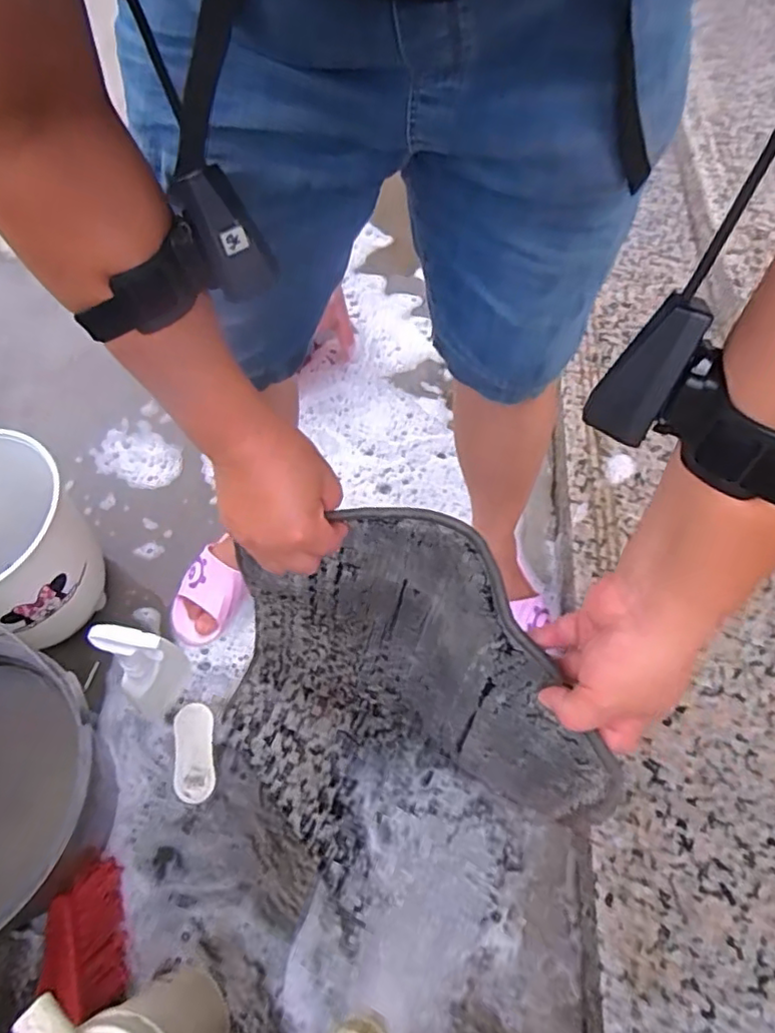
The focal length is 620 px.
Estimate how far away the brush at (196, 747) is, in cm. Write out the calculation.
Edge pixels: (194, 702), (194, 805)
True size across the view ≈ 13.8 cm
Size in pixels = 805 - 702 = 103 px
Depth = focal length × true size / size in pixels = 620 × 13.8 / 103 = 83.1 cm
